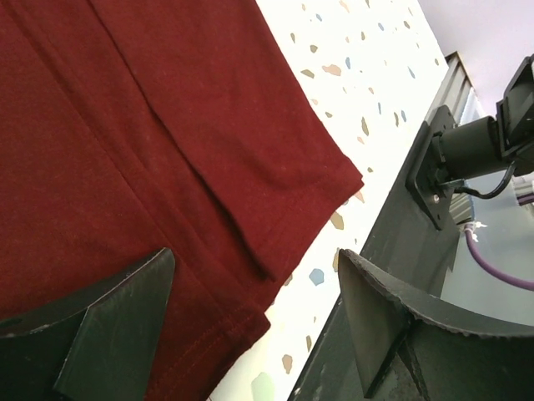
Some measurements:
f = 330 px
The maroon cloth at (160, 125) lies roughly 8.1 centimetres from the fingertips.
